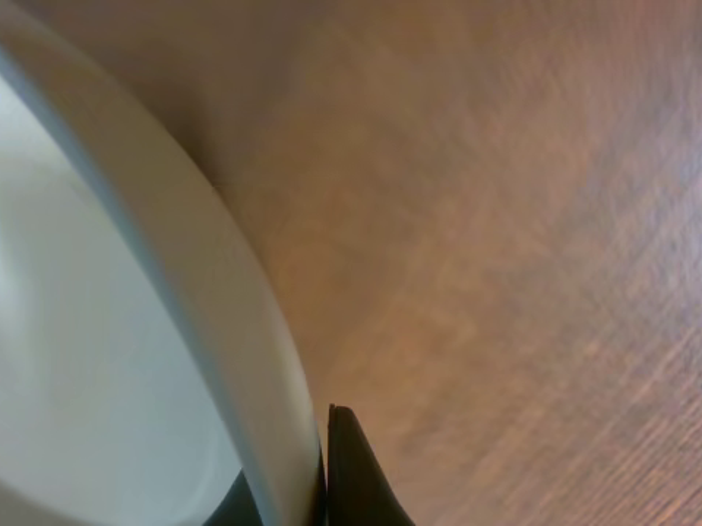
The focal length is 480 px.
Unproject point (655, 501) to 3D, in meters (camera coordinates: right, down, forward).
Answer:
(0.094, 0.074, 0.156)

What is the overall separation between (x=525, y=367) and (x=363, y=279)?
0.197 ft

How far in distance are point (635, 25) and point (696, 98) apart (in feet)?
0.086

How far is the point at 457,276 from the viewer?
0.533 ft

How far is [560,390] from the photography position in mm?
159

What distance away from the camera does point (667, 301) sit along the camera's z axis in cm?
14.8

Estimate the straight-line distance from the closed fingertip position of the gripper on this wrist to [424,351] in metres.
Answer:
0.082

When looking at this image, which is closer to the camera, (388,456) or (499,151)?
(499,151)

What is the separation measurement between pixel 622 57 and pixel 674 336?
0.271 feet

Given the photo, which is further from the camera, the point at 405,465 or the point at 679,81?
the point at 405,465

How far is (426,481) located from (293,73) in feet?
0.506

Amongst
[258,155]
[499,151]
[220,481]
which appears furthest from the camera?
[258,155]

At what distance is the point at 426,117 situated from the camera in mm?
158

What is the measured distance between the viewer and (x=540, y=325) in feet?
0.518

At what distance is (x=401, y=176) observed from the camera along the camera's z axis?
0.534 feet

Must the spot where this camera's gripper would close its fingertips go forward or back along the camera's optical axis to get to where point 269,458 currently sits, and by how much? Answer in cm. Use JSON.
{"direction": "back", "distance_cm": 2.4}

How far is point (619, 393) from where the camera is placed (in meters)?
0.155

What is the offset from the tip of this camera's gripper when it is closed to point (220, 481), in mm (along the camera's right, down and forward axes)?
(-27, 28, 38)

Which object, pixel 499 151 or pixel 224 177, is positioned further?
pixel 224 177

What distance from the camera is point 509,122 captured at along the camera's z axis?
0.152 meters

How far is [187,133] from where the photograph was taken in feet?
0.594

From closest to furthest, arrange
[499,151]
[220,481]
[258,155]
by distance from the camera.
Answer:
[220,481] < [499,151] < [258,155]

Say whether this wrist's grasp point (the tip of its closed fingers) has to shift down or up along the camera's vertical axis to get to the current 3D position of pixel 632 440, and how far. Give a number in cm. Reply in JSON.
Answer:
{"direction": "down", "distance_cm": 2.0}

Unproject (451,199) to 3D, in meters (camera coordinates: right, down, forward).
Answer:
(0.032, -0.021, 0.159)

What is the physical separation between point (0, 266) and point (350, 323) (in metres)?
0.118

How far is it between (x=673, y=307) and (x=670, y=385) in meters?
0.024

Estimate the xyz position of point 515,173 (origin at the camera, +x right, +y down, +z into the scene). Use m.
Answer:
(0.051, -0.028, 0.154)
